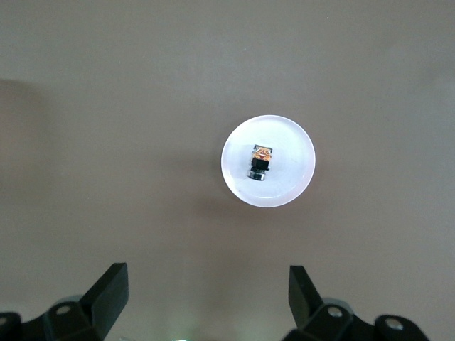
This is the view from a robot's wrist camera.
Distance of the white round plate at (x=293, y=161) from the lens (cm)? 55.9 cm
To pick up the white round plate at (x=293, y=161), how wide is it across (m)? 0.186 m
